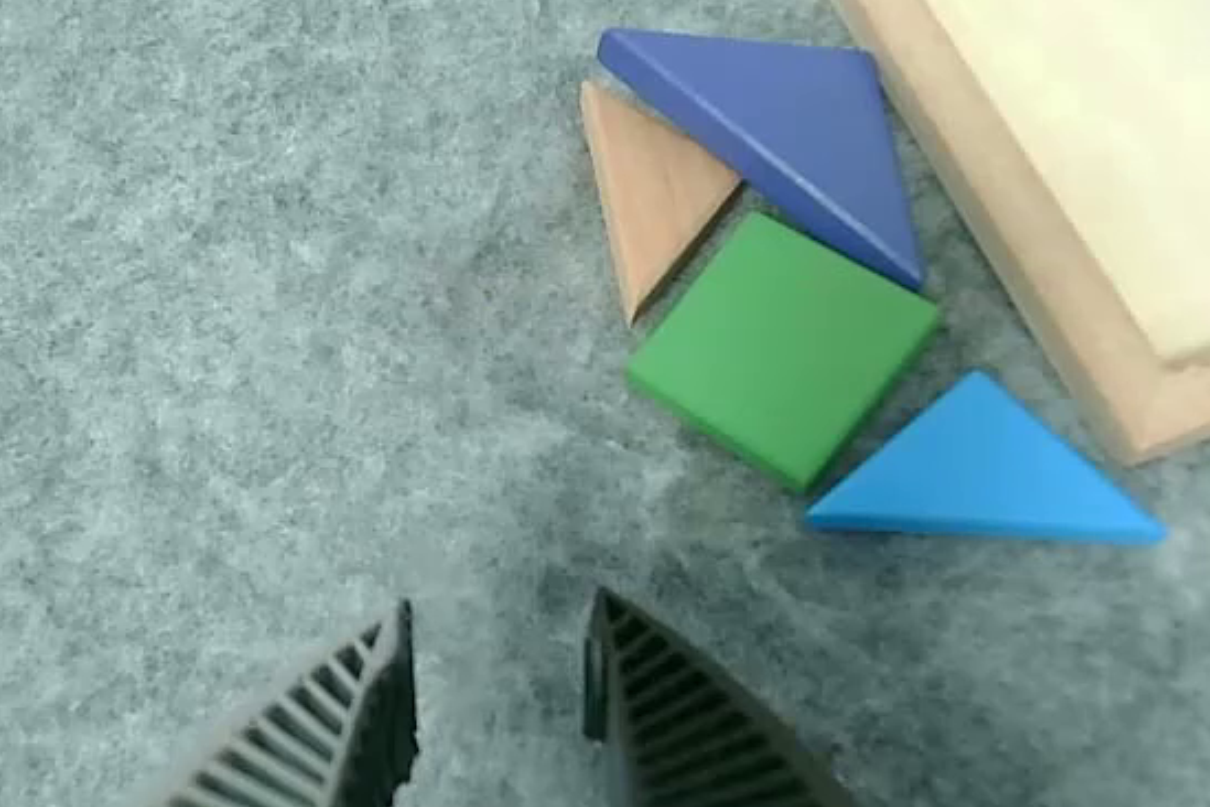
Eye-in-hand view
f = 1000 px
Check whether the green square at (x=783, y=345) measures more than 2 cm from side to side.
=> Yes.
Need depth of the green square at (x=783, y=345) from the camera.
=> Somewhere near 0.149 m.
